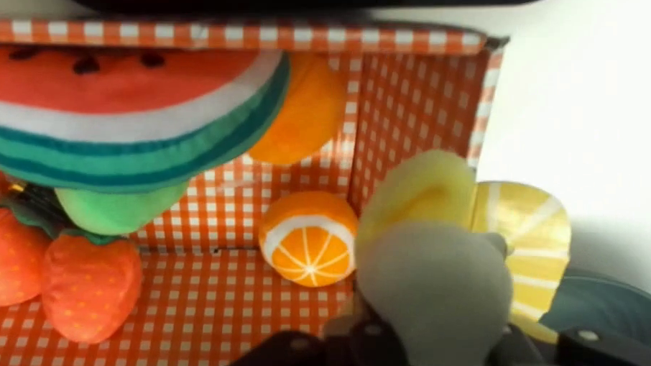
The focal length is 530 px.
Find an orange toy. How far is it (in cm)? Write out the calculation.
Location: (309, 243)
Opposite edges: (307, 191), (307, 287)
Size in the image = 287 − 191 = 96 px
Actual size ≈ 5.2 cm
Distance = focal length × actual size ÷ size in the image = 530 × 5.2 ÷ 96 = 28.7 cm
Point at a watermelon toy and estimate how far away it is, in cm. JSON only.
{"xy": [101, 124], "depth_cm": 17.5}
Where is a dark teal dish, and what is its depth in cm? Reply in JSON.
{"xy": [615, 318], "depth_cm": 37.4}
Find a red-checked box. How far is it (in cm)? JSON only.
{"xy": [238, 304], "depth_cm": 30.0}
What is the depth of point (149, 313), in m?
0.293
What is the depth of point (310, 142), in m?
0.244
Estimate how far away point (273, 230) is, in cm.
27.8
